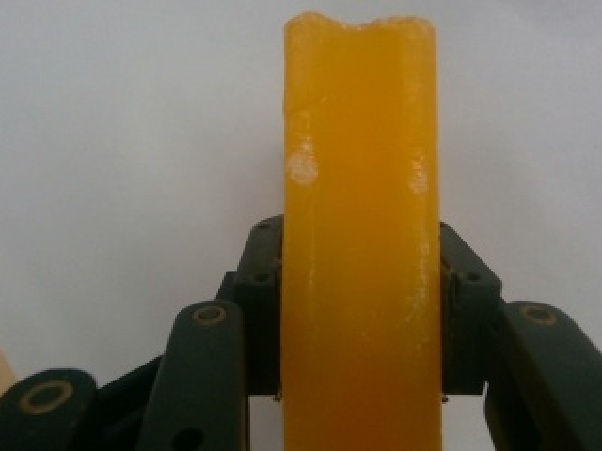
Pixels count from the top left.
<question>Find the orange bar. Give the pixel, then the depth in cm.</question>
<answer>(360, 226), 7.6 cm</answer>
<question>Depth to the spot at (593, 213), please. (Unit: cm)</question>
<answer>15.5</answer>
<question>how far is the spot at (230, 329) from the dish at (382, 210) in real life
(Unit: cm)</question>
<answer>Not in frame.</answer>
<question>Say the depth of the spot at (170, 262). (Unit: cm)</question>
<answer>15.7</answer>
